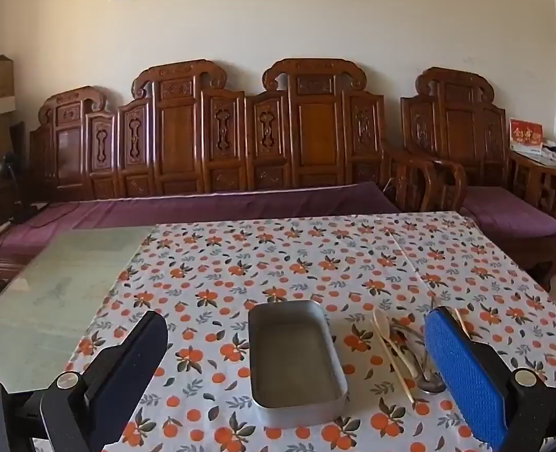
What's the z-distance of the bench at pixel (98, 214) from the camera? In cm, please.
138
What's the z-distance of the spot at pixel (275, 17) from the camera? In cm, please.
138
What's the z-distance of the spot at pixel (65, 12) from the camera? In cm, please.
127
What's the z-distance of the spot at pixel (185, 163) from the camera? In cm, please.
156
What's the z-distance of the spot at pixel (321, 418) from the camera? In cm, please.
35
What's the z-distance of the spot at pixel (304, 297) from the camera? In cm, please.
62
